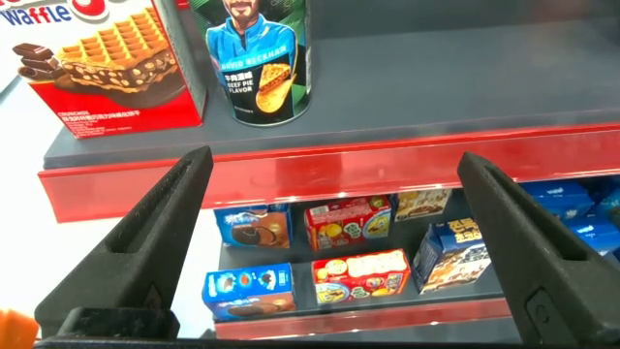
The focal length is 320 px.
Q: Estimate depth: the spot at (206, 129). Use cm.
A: 23.3 centimetres
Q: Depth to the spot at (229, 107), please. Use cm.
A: 24.6 centimetres
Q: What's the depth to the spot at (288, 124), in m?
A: 0.233 metres
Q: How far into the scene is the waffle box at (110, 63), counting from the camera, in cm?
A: 18.6 centimetres
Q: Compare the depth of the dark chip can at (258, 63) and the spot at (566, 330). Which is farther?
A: the dark chip can at (258, 63)
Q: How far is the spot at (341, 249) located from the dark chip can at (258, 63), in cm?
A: 46.0 centimetres
